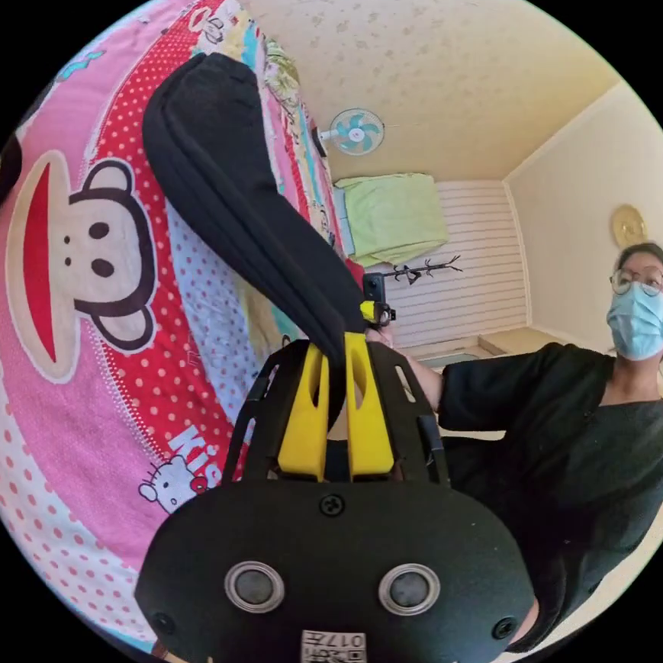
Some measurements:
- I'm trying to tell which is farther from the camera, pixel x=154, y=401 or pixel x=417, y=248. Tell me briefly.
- Farther: pixel x=417, y=248
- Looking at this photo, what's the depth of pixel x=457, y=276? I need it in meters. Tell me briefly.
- The camera is 2.25m from pixel x=457, y=276.
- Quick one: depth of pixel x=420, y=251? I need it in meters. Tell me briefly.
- Looks like 2.06m.
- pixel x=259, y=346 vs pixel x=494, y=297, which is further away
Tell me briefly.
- That would be pixel x=494, y=297.
